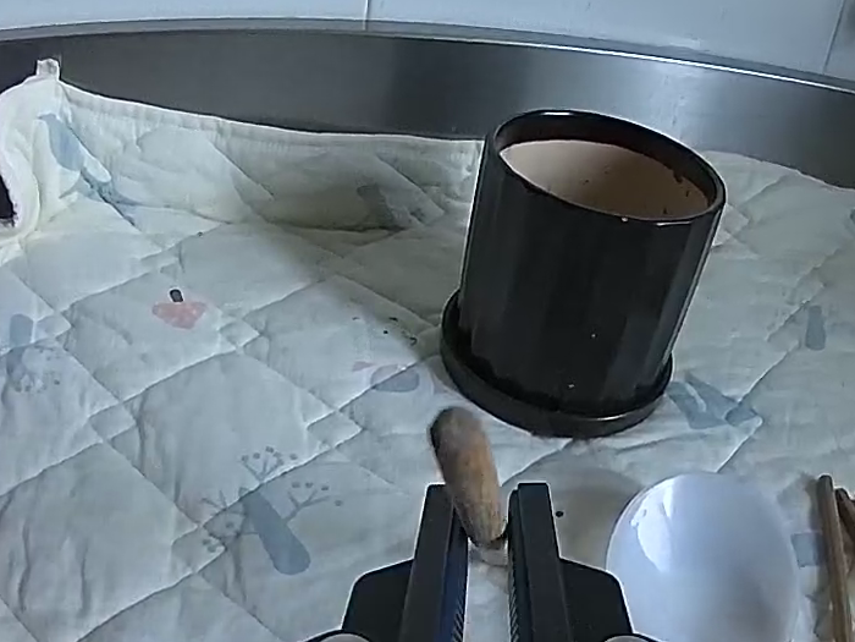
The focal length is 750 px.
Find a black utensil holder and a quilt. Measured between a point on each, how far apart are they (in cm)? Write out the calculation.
Black utensil holder: at (572, 291), depth ≈ 29.6 cm
Quilt: at (126, 413), depth ≈ 29.4 cm
Gap in the image plane ≈ 19.6 cm
Depth gap = 29.6 - 29.4 = 0.2 cm
Total distance = √(gap in the image plane² + depth gap²) = √(19.6² + 0.2²) = 19.6 cm
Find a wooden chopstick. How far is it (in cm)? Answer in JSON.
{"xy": [840, 587], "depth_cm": 27.3}
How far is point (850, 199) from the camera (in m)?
0.513
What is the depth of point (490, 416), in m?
0.332
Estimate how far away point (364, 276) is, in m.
0.400
